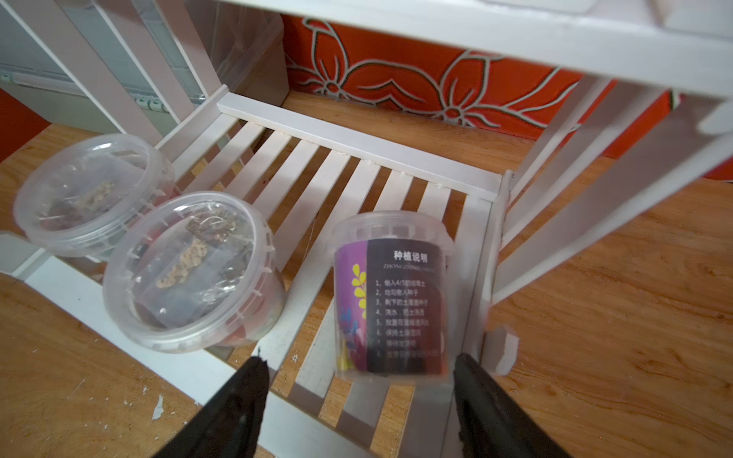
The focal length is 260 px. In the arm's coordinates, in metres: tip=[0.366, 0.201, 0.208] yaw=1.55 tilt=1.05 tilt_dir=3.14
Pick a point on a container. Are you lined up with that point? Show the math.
Container: pixel (194, 290)
Going straight down, the gripper lands at: (360, 372)
Offset right in the image ≈ -0.073 m
Offset up in the image ≈ 0.027 m
Image right, in the arm's axes = (cos(yaw), sin(yaw)) = (cos(1.55), sin(1.55)) = (0.021, 1.000)
Image up, in the arm's axes = (-sin(yaw), cos(yaw)) = (-1.000, 0.021)
Move = offset right × image right + offset up × image up = -0.073 × (0.021, 1.000) + 0.027 × (-1.000, 0.021) = (-0.029, -0.072) m
Goal = tip + move = (0.366, 0.201) + (-0.029, -0.072) = (0.337, 0.129) m
Length of the move = √((-0.029)² + (-0.072)²) = 0.078 m
Lined up (within 0.02 m)? 0.078 ≥ 0.02, so no
